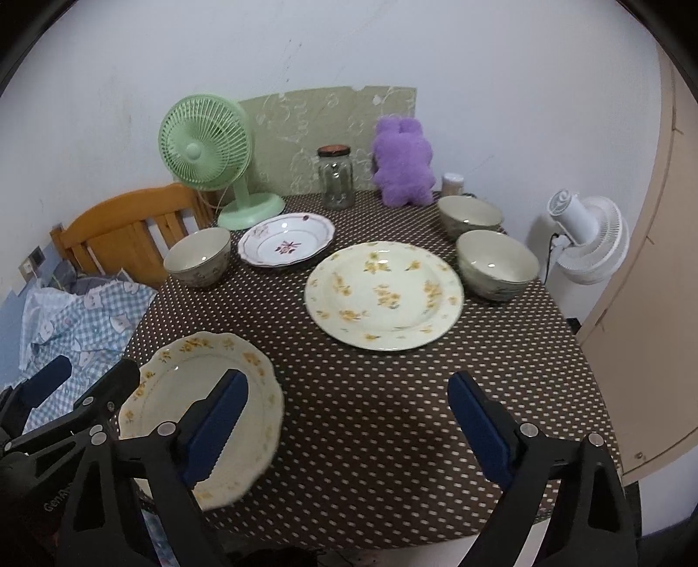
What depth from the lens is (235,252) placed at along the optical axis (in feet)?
1.618

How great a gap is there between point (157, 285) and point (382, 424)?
1013 mm

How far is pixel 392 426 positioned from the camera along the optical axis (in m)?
0.250

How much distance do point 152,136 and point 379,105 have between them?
63.1 centimetres

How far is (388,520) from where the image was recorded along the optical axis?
17.9 centimetres

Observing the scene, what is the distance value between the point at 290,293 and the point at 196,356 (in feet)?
0.547

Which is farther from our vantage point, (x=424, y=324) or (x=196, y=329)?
(x=196, y=329)

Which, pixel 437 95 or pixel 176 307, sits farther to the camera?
pixel 437 95

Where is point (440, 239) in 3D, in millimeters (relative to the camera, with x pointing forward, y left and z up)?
(483, -177, 113)

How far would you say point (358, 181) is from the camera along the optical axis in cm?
66.2

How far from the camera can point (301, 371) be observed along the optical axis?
30.2 centimetres

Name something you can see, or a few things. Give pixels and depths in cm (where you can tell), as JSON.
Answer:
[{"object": "purple flower", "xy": [288, 248], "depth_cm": 47.6}, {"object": "glass jar", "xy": [336, 179]}, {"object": "brown dotted cloth", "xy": [371, 393], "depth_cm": 27.8}, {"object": "white fan", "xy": [585, 236]}, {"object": "round yellow-flowered plate", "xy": [384, 297], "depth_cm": 37.2}, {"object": "purple plush toy", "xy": [404, 164], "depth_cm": 52.7}]

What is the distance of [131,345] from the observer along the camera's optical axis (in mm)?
332

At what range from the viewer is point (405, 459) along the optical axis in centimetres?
22.3

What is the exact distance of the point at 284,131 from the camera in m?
0.561

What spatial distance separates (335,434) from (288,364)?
0.340ft

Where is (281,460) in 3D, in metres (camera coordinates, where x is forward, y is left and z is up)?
(0.227, 0.066, -0.161)

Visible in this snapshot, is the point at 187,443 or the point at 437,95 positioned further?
the point at 437,95
